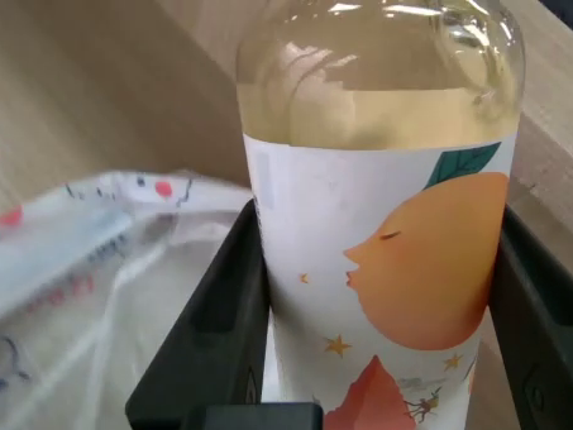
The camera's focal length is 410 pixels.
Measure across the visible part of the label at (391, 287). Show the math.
Physical size ≈ 5.1 cm
Edge pixels: (270, 288), (487, 287)
Size in the image = √((487 - 270)² + (288 - 287)²) = 217 px
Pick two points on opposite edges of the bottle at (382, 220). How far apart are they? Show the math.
Physical size ≈ 5.3 cm
Edge pixels: (259, 220), (500, 220)
Size in the image = 500 - 259 = 241 px
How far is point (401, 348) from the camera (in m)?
0.10
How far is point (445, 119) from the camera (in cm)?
7.4
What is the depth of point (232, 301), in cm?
8.6
